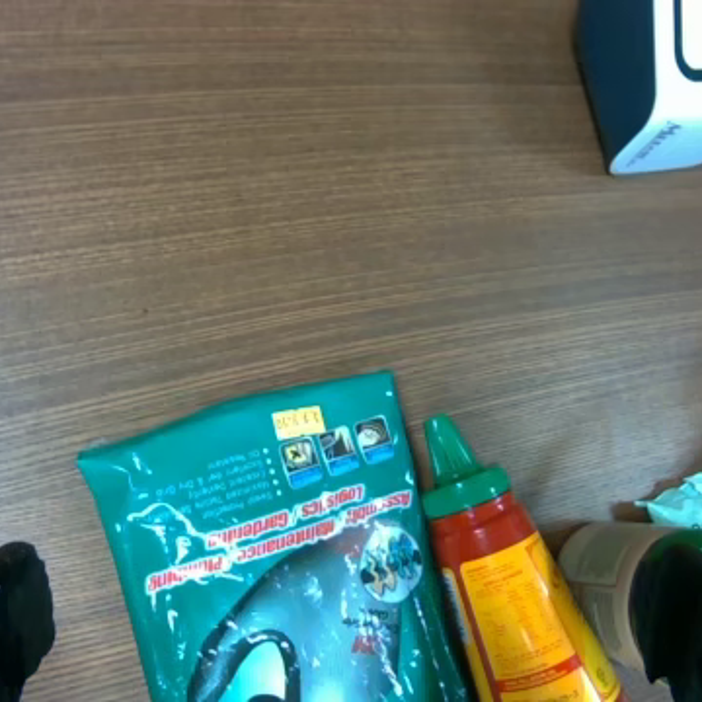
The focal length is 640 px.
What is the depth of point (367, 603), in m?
0.269
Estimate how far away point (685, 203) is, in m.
0.388
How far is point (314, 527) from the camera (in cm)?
26.7
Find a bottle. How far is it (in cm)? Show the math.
Location: (539, 662)
Opposite edges: (450, 600), (546, 548)
Size in pixels = sqrt((546 - 450)^2 + (600 - 548)^2) = 109 px
Physical size ≈ 4.7 cm
Distance = focal length * physical size / size in pixels = 640 * 4.7 / 109 = 27.6 cm
